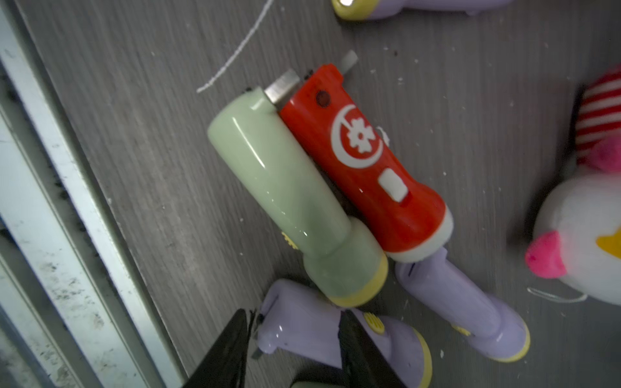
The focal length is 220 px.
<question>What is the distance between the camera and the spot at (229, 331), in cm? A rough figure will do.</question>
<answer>Around 8 centimetres.</answer>
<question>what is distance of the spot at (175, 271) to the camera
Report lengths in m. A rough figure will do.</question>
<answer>Around 0.13 metres.</answer>
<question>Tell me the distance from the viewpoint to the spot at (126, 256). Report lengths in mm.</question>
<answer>Around 123 millimetres.</answer>
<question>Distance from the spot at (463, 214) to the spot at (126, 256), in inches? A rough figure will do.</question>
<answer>Around 10 inches.</answer>
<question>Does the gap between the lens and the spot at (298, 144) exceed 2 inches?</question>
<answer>Yep.</answer>
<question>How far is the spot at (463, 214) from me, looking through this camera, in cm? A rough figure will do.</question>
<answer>Around 18 centimetres.</answer>
